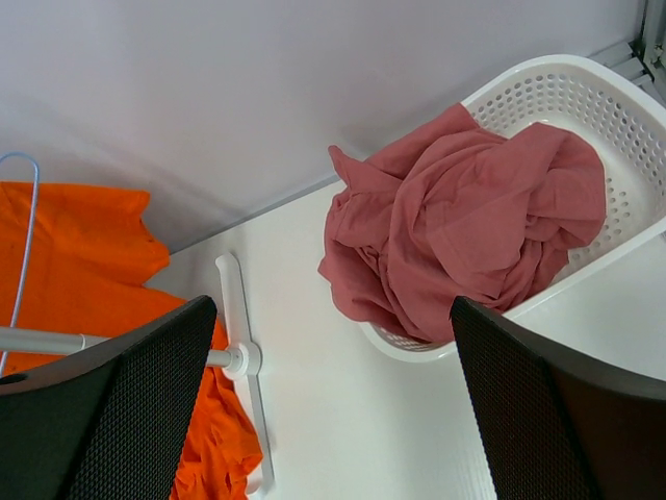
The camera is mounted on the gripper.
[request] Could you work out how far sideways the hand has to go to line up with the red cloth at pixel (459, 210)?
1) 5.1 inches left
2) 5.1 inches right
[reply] 2
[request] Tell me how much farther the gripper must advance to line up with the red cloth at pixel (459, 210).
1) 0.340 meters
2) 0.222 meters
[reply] 2
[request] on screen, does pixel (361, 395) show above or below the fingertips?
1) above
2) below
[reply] 2
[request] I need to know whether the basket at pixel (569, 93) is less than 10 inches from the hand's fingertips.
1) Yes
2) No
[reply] 2
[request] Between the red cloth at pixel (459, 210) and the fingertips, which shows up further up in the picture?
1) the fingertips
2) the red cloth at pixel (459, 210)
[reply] 2
